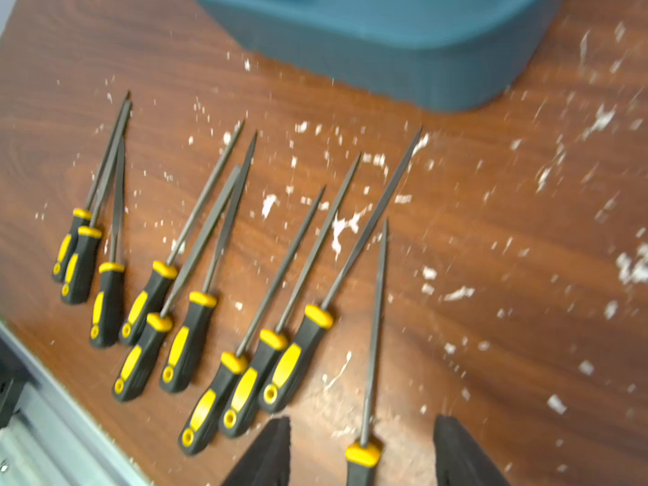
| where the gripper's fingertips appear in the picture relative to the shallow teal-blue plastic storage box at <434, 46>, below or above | below |
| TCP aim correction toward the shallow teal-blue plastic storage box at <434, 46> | 2.9 cm to the right / 10.3 cm up |
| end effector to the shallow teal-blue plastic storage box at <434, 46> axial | 7.8 cm |
